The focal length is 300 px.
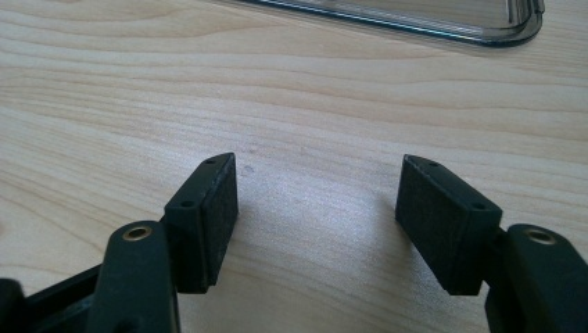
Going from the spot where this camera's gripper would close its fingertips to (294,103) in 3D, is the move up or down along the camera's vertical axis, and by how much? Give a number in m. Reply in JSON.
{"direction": "up", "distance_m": 0.034}

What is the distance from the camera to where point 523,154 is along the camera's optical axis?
0.388 ft

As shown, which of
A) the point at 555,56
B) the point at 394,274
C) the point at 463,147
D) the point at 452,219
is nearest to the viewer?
the point at 452,219

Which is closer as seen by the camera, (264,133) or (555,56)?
(264,133)

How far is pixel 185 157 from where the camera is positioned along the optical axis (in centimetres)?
11.7

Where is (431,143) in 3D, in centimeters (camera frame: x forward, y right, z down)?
(12.1, 5.5, -0.9)

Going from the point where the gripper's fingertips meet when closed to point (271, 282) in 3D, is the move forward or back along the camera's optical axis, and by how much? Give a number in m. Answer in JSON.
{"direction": "back", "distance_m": 0.018}

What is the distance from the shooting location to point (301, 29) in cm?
15.4

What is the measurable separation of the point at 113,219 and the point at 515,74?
18.1cm

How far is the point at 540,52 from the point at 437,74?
0.06 m

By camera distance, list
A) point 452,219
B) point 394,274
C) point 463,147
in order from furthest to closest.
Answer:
point 463,147, point 394,274, point 452,219

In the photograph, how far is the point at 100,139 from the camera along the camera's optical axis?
0.12 meters

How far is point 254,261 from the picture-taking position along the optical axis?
9.8cm

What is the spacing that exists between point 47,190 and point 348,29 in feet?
0.49

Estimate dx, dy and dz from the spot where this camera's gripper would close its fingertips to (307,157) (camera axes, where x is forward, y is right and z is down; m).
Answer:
(0.005, -0.004, -0.010)

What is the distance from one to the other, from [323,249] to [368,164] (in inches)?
1.46

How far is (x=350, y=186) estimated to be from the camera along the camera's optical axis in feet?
0.36

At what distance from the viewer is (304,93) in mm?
133

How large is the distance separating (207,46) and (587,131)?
171 mm

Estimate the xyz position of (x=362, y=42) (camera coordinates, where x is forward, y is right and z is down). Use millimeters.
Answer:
(150, 34, -62)

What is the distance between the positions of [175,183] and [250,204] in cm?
2.9

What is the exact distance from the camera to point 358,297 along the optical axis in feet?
0.30

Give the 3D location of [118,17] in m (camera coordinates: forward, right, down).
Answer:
(0.159, -0.093, -0.079)

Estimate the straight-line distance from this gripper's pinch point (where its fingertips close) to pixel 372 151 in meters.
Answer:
0.03

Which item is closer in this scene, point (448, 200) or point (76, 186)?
point (448, 200)

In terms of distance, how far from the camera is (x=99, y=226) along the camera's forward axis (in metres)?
0.10
